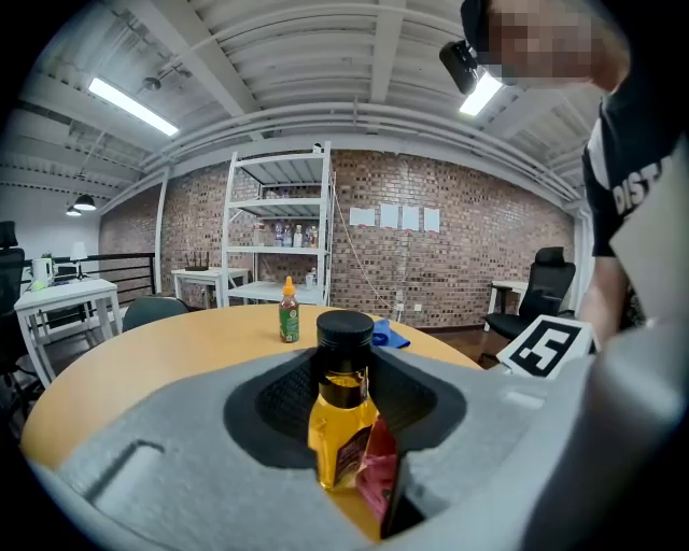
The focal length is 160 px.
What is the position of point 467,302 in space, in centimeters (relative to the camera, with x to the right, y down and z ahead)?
(176.1, 45.9, 195.9)

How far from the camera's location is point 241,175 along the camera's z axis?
188.5cm

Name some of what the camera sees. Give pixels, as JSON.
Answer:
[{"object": "upright bottle", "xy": [342, 421]}]

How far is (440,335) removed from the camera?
1.935m

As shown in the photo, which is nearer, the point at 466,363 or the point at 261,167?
the point at 466,363

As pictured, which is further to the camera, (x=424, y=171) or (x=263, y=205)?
(x=424, y=171)

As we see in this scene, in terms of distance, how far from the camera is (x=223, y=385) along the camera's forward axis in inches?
2.39

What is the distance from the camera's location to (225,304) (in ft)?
4.518

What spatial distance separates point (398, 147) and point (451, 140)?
28.02 inches

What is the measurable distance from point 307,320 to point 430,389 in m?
0.565

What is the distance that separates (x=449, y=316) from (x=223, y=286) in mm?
2746

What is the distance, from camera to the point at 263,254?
198.1 centimetres

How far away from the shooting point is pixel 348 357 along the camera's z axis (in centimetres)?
8.4

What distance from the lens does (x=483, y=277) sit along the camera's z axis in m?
1.919

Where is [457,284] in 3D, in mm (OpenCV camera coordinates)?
(1535, 189, 1939)

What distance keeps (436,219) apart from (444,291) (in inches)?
37.45

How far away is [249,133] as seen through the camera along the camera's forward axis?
159.0 cm

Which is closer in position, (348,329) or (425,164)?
(348,329)
